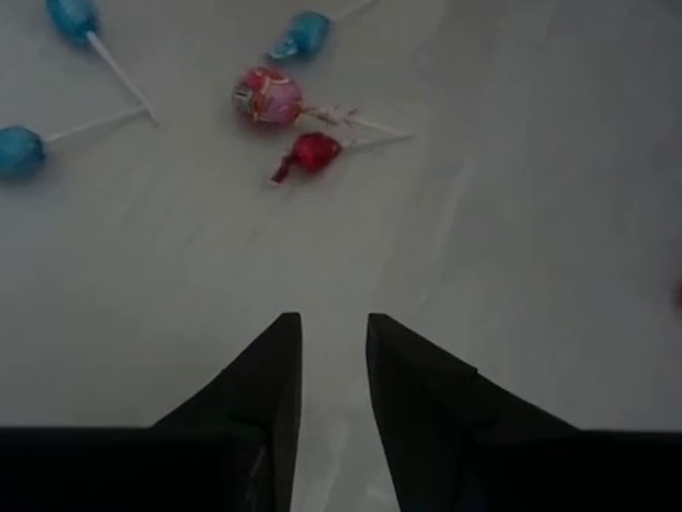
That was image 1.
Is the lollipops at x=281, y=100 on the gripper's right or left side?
Pretty sure it's left.
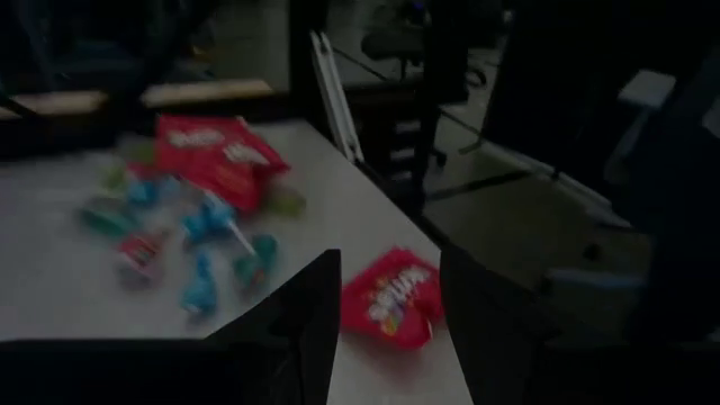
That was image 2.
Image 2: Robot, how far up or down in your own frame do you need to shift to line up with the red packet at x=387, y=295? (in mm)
Shift 71 mm down to line up.
